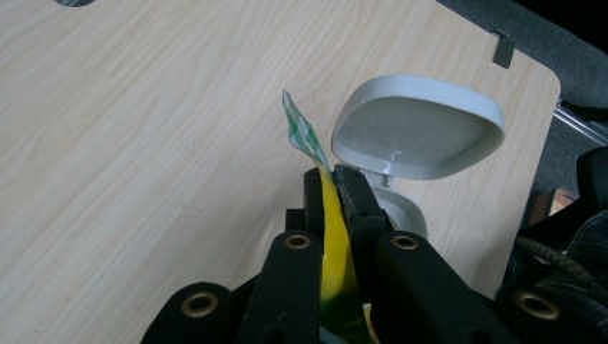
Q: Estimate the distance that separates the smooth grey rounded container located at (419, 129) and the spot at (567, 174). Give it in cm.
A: 134.0 centimetres
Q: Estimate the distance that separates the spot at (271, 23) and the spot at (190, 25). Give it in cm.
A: 8.6 centimetres
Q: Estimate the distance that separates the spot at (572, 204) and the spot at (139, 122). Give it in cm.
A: 54.8 centimetres
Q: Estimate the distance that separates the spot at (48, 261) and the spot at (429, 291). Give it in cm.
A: 29.3 centimetres
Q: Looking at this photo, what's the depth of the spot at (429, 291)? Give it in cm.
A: 5.6 centimetres
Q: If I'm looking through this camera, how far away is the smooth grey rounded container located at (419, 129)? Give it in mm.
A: 157 millimetres
